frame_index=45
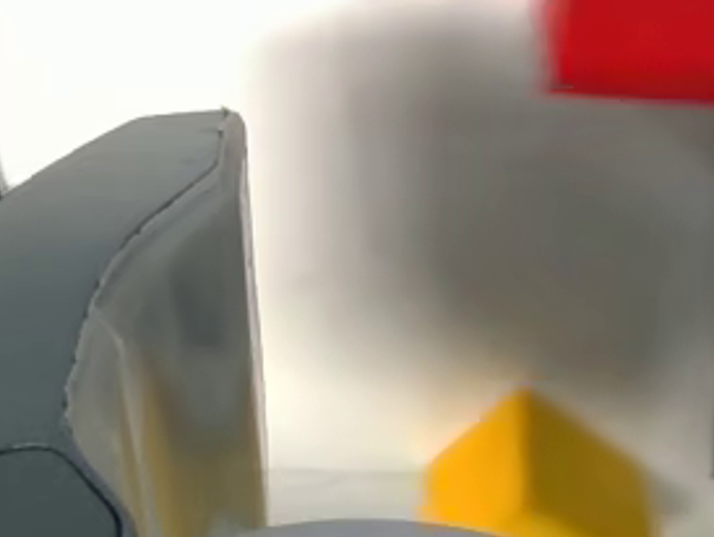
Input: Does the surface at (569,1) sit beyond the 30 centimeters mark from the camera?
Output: no
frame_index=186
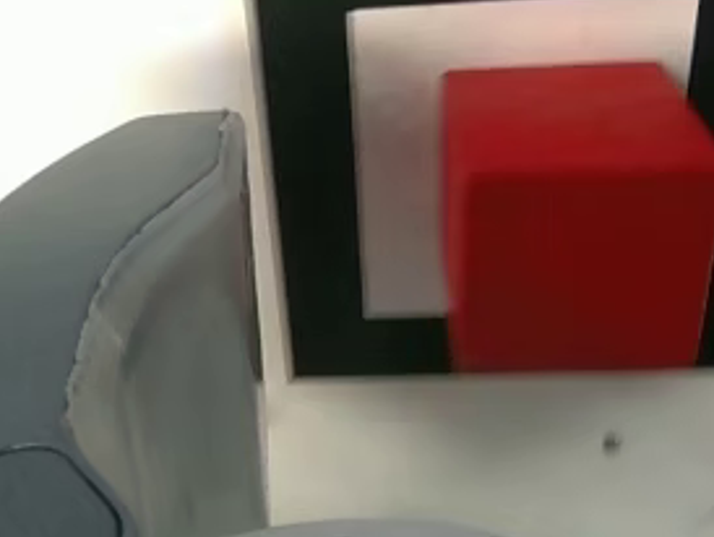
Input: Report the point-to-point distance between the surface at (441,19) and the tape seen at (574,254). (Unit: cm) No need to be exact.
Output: 5 centimeters
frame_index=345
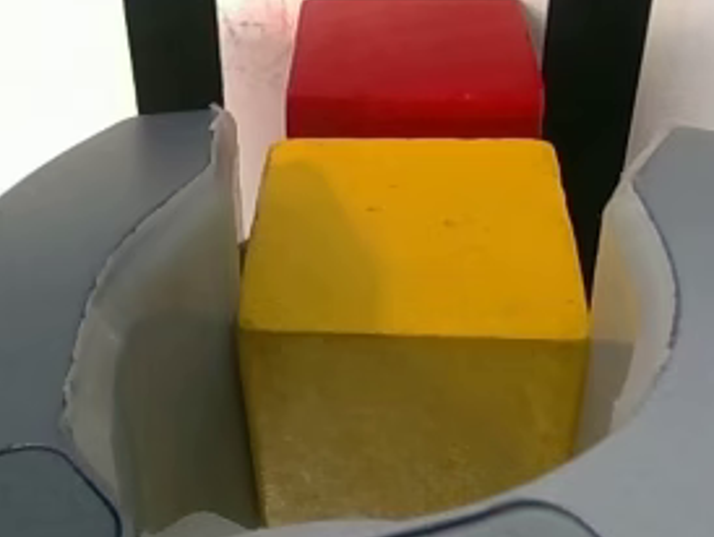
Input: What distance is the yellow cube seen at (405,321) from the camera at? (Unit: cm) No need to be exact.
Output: 11 centimeters
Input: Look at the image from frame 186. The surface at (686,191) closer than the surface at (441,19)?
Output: yes
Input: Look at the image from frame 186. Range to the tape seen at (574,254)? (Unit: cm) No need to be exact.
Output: 17 centimeters
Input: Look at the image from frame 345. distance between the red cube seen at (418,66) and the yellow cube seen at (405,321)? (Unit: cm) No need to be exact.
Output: 6 centimeters
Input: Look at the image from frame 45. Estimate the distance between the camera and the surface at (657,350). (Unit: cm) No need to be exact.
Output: 25 centimeters
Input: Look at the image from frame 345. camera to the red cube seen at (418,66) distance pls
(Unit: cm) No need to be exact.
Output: 17 centimeters
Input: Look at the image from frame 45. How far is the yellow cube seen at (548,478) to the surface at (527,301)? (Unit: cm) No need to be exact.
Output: 4 centimeters
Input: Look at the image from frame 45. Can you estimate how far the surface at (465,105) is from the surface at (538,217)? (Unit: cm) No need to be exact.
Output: 3 centimeters
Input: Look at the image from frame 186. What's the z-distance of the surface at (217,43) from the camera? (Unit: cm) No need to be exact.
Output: 19 centimeters
